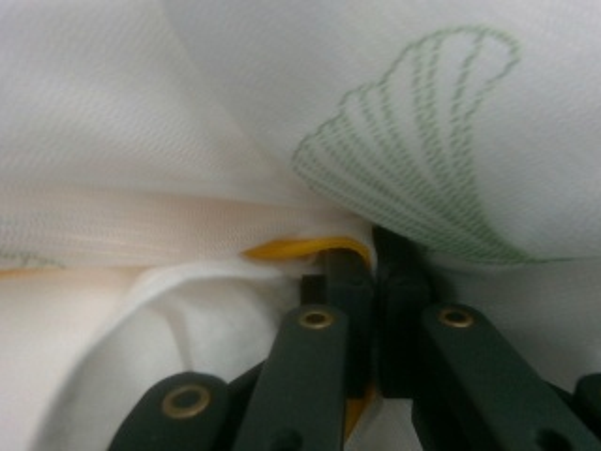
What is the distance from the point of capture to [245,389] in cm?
6.3

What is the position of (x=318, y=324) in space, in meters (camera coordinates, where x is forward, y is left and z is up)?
(0.073, -0.003, -0.018)

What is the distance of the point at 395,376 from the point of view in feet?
0.266

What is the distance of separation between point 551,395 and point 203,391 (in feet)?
0.155

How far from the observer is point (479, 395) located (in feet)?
0.172

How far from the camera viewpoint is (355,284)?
80 mm

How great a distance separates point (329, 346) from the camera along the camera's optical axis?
0.210 feet

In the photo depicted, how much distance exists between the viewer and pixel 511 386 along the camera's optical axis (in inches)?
2.11

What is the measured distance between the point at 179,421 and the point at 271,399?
0.48 inches

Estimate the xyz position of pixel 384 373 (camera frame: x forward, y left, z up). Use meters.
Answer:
(0.081, -0.017, -0.030)

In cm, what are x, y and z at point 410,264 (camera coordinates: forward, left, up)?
(8.5, -2.3, -0.8)

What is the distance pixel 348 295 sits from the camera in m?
0.080

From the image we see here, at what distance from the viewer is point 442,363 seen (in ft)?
0.201

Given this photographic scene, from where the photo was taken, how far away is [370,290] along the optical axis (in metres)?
0.080

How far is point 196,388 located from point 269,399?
0.042 ft
